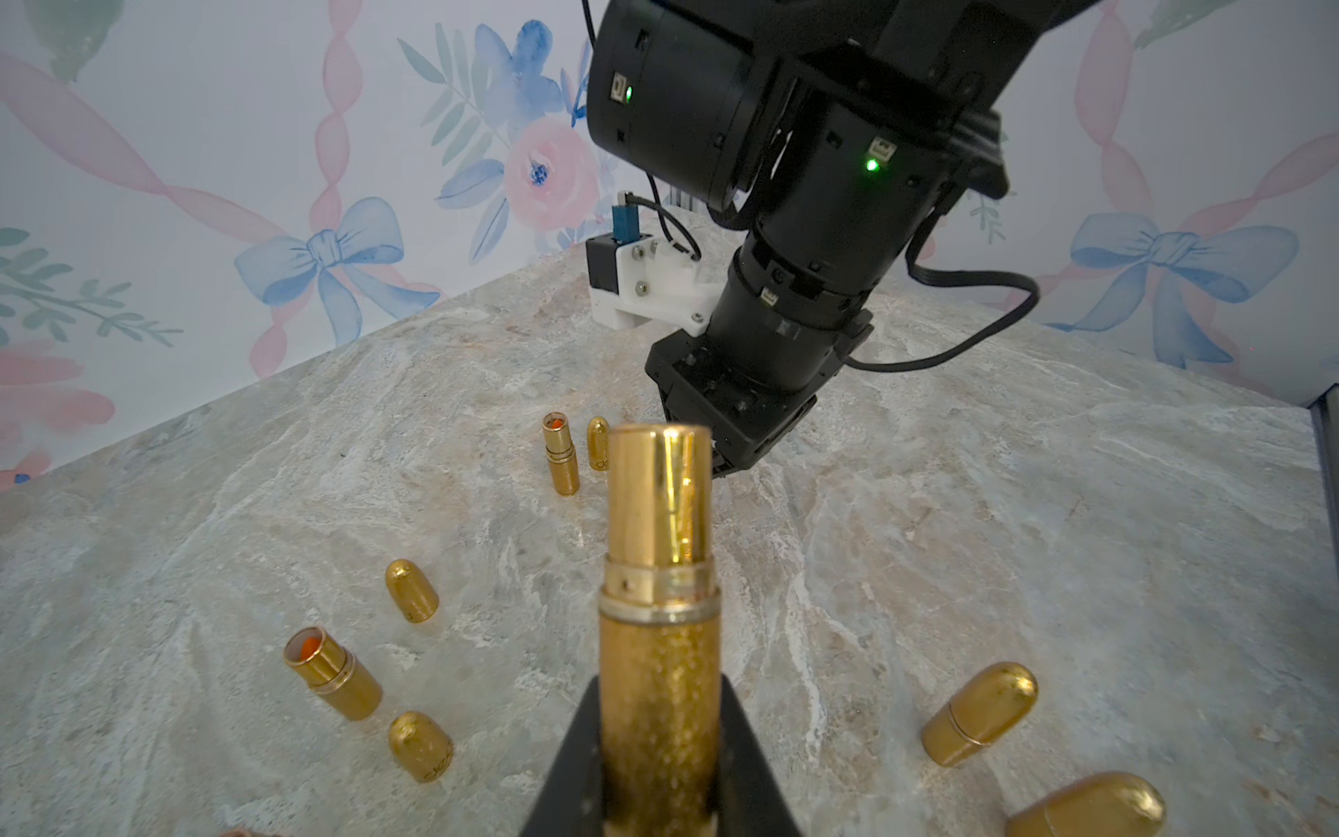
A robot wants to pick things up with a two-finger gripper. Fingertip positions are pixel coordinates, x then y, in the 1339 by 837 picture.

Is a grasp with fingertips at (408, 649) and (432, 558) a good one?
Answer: Yes

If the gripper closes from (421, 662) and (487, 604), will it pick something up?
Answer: No

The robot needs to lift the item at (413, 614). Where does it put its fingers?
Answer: [[382, 628], [450, 577]]

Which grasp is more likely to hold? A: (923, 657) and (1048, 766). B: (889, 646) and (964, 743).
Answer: A

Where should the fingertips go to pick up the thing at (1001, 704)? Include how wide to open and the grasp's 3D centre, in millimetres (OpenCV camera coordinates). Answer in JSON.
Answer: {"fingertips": [[940, 663], [1028, 763]], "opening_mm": 40, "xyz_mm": [134, 112, 195]}

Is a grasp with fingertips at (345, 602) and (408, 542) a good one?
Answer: No

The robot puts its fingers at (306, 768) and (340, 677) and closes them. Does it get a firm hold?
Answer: No

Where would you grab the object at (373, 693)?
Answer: [[298, 721], [376, 639]]

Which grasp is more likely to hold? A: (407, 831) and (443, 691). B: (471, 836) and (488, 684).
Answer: A

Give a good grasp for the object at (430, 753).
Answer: [[393, 805], [463, 712]]

